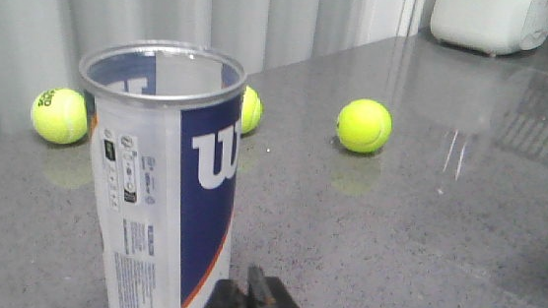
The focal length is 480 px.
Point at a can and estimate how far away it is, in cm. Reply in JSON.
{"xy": [164, 99], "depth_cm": 19.8}
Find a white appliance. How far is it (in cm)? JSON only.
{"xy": [491, 20], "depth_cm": 97.0}
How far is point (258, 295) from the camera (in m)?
0.108
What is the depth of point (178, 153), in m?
0.214
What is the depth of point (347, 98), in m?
0.744
